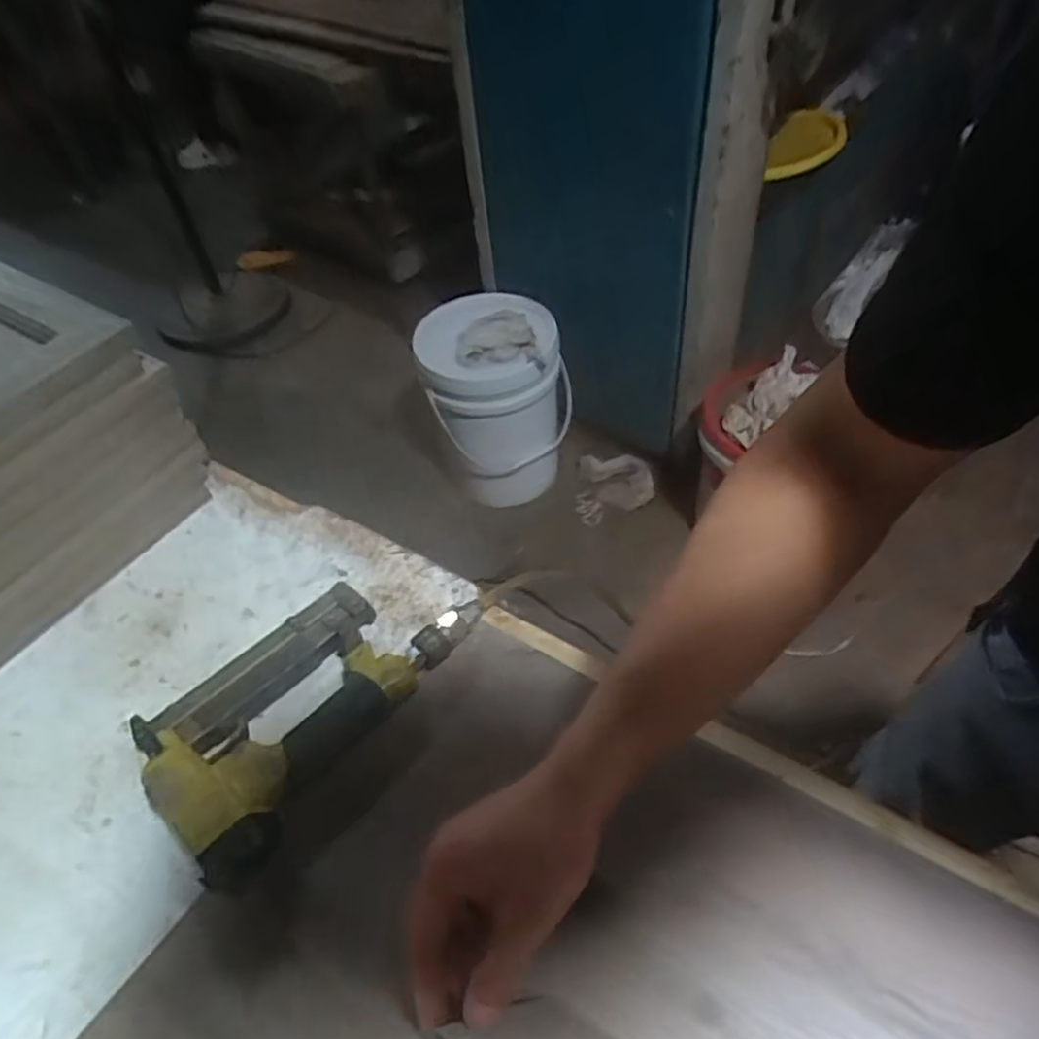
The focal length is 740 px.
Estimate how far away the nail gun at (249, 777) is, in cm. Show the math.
Edges: (194, 864), (435, 623)
True span ≈ 23.5 cm
Span in pixels = √((435 - 194)² + (864 - 623)²) = 341 px
Depth = focal length · true span / span in pixels = 740 · 23.5 / 341 = 51.0 cm
